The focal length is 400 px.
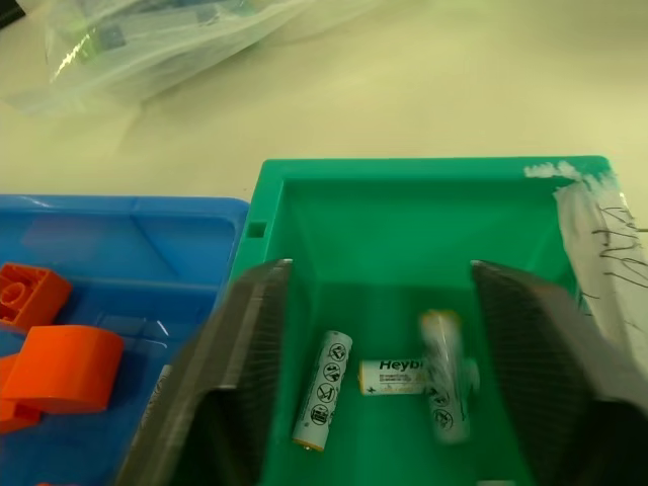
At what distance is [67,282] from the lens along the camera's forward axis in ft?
0.765

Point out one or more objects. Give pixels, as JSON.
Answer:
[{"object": "green bin", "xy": [404, 204]}]

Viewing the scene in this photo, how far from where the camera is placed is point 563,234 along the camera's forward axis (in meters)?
0.129

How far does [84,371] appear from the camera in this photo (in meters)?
0.184

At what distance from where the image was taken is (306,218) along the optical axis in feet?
0.553

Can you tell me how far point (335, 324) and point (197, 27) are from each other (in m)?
0.216

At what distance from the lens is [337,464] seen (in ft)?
0.539

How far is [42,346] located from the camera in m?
0.184

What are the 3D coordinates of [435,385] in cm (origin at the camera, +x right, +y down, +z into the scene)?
(5.0, 6.1, 16.9)

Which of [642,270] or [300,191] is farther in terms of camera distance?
[300,191]

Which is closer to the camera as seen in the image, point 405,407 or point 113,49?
point 405,407

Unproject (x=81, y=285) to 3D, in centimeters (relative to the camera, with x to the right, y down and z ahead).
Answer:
(-14.3, 2.5, 23.8)

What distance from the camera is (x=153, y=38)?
265 millimetres

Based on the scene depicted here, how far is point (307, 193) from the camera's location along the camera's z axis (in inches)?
6.16

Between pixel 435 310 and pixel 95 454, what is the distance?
170 millimetres

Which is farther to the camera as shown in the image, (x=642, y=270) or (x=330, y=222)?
(x=330, y=222)

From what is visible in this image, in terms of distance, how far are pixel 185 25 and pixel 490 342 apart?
0.274m

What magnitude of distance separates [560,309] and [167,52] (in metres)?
0.281
